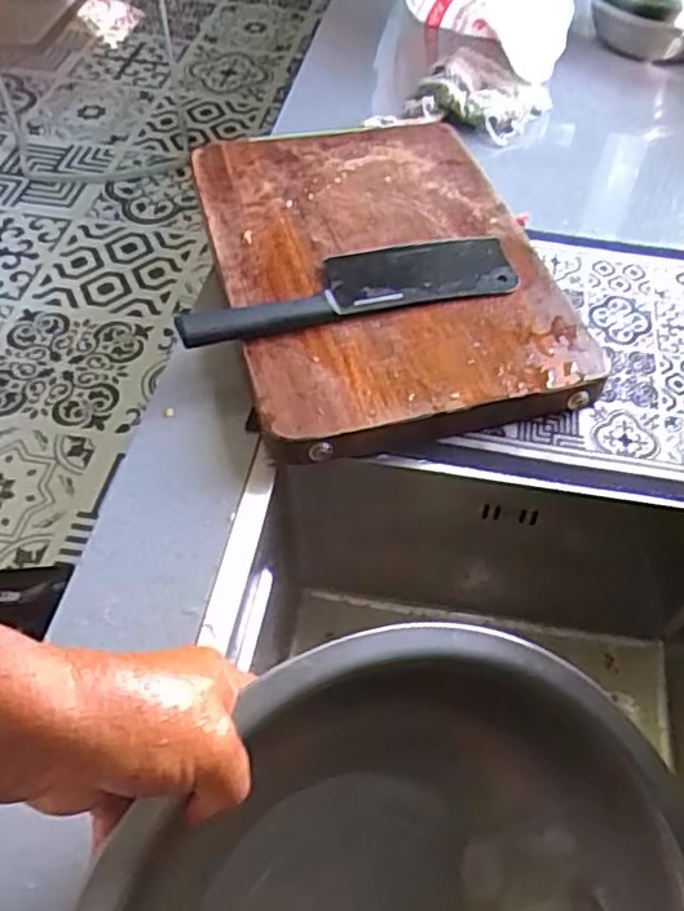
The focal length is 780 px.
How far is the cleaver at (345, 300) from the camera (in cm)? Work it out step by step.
Edges: (174, 319), (508, 261)
Actual size ≈ 28.1 cm
Size in the image = √((508 − 174)² + (319 − 261)²) = 339 px
Depth = focal length × actual size / size in the image = 780 × 28.1 / 339 = 64.7 cm
